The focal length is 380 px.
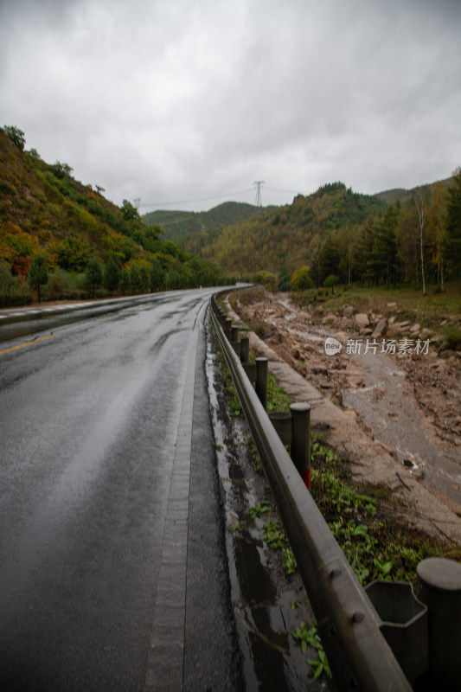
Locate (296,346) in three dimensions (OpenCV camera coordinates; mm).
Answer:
(2776, 18, 15844)

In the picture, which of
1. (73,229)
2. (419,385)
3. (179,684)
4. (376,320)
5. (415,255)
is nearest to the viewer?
(179,684)

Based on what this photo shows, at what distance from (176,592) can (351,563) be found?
998 mm

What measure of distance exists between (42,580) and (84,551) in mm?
268

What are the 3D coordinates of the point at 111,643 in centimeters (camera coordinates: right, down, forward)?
(-52, 129, 163)

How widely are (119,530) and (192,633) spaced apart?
3.01 feet

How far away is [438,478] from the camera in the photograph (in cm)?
621

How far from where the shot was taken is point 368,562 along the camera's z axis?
7.04 feet

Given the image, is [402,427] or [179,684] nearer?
[179,684]

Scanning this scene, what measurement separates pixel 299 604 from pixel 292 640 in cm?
20

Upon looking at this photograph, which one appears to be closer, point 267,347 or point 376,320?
point 267,347

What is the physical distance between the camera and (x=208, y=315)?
722 inches

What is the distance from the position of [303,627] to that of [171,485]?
1538mm

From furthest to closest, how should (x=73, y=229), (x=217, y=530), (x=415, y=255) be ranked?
(x=73, y=229), (x=415, y=255), (x=217, y=530)

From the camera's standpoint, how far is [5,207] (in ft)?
167

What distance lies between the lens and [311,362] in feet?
45.3

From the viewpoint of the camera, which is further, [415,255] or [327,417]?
[415,255]

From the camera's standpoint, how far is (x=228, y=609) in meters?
1.84

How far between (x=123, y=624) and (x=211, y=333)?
11.0 metres

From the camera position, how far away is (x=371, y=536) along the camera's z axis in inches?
93.4

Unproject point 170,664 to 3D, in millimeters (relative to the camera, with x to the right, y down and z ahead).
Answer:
(-246, 1316, 1549)

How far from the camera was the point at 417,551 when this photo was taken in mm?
2252

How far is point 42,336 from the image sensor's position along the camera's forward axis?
10.4 metres
